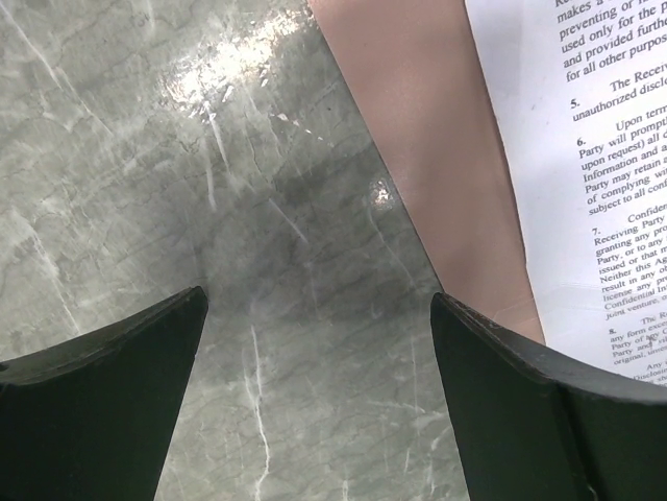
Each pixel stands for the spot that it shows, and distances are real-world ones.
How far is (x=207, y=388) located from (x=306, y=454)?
5.8 centimetres

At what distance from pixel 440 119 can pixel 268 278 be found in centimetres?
8.1

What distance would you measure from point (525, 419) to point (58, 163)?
152mm

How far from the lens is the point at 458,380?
118 mm

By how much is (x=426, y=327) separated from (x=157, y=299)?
4.15 inches

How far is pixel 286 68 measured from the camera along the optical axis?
0.12 m

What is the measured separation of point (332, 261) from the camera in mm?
150

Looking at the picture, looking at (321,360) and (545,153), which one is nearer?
(545,153)

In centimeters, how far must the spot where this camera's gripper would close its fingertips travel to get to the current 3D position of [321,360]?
3.3

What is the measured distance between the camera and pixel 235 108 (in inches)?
5.03

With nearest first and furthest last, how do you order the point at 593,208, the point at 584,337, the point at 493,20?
the point at 493,20, the point at 593,208, the point at 584,337

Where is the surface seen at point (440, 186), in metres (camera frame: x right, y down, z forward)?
(0.037, -0.023, 0.138)

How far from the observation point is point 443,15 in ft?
0.38

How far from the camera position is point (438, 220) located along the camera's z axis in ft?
0.47

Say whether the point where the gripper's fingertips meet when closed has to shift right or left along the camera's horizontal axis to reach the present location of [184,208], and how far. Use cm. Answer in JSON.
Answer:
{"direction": "left", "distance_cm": 4.5}

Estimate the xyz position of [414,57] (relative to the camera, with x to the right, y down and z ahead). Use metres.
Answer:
(0.025, -0.059, 0.122)

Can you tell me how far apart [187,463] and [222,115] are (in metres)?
0.16

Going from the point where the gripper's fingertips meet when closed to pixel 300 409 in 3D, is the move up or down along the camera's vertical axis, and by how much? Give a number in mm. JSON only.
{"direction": "down", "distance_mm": 51}

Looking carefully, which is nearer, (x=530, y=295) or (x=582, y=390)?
(x=582, y=390)

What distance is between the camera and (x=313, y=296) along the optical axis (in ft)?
0.51

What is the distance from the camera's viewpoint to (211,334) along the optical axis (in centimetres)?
16.2

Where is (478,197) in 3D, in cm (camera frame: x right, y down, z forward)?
(5.1, -1.9, 14.0)

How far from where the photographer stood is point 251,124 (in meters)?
0.13

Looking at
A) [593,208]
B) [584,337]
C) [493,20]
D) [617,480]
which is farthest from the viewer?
[584,337]

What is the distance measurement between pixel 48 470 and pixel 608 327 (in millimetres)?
186

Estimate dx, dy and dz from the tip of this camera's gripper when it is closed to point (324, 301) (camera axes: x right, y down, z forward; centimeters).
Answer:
(0.3, 0.1, 0.8)

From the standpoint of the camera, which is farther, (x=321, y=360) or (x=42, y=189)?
(x=321, y=360)
